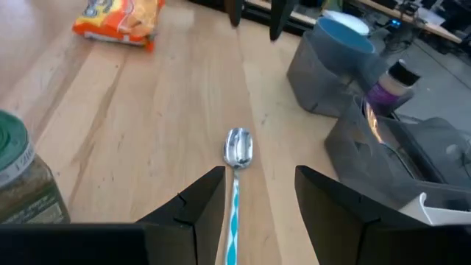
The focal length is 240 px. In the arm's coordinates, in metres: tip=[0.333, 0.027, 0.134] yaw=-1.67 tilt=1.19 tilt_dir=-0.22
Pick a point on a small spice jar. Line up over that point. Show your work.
Small spice jar: at (32, 202)
Where the gripper would land: below the image
Error right in the image ≈ -0.109 m
Error up in the image ≈ 0.000 m
Image right, in the arm's axes = (cos(yaw), sin(yaw)) = (cos(-1.67), sin(-1.67)) = (-0.099, -0.995)
Image up, in the arm's axes = (-sin(yaw), cos(yaw)) = (0.995, -0.099)
Move = error right × image right + error up × image up = -0.109 × (-0.099, -0.995) + 0.000 × (0.995, -0.099) = (0.011, 0.108) m
Target = tip + move = (0.333, 0.027) + (0.011, 0.108) = (0.344, 0.135) m
Length of the move = √(0.011² + 0.108²) = 0.109 m
Lined up before the move (within 0.02 m)? 0.109 ≥ 0.02, so no
